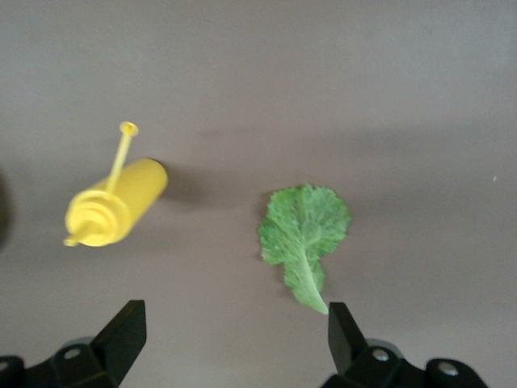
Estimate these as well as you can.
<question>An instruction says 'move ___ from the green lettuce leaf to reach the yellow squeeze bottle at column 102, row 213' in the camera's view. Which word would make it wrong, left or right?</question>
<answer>Right.</answer>
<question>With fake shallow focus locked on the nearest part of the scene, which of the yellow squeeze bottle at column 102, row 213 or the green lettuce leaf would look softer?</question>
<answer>The green lettuce leaf.</answer>
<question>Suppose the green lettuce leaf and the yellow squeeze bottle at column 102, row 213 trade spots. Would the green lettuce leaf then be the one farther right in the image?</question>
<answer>No.</answer>
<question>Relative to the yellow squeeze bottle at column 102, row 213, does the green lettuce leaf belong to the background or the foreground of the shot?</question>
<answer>The background.</answer>
